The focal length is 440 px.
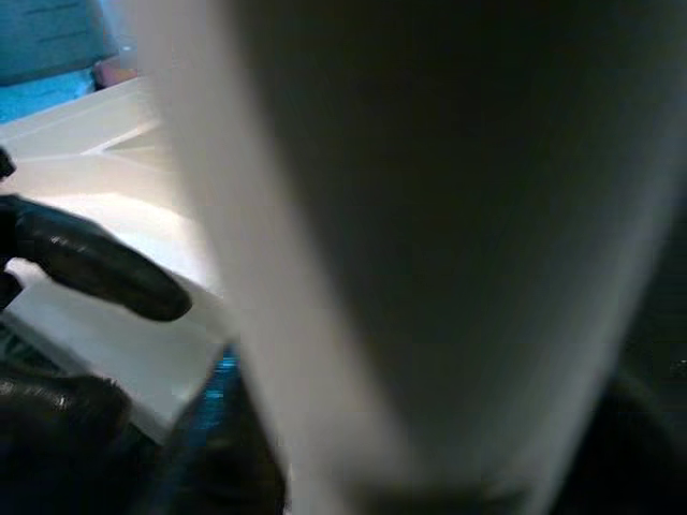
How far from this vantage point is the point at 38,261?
0.541ft

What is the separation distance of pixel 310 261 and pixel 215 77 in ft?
0.114

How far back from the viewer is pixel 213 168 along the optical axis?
0.257 ft

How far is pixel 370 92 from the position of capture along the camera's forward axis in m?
0.063

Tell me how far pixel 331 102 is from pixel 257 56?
1.4cm

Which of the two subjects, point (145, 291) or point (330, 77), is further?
point (145, 291)

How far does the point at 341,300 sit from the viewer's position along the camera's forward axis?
7.4 cm

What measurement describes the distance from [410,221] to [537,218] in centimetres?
2.2

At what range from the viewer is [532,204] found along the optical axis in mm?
70

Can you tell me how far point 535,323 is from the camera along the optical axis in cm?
7.4

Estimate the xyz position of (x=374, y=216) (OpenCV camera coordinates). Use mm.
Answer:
(5, -6, 68)

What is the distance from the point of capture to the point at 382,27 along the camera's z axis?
61mm

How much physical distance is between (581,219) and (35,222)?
0.575 ft

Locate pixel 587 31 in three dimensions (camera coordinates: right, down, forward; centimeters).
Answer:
(3.6, -3.2, 6.3)

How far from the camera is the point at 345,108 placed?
6.5 cm

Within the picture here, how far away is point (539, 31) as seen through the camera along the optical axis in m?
0.061

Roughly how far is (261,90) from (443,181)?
3.2 cm

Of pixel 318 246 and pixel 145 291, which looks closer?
pixel 318 246

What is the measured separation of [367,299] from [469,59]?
0.040 metres

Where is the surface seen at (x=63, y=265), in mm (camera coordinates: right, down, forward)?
(-105, 5, 162)

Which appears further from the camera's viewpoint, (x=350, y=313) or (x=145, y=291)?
(x=145, y=291)
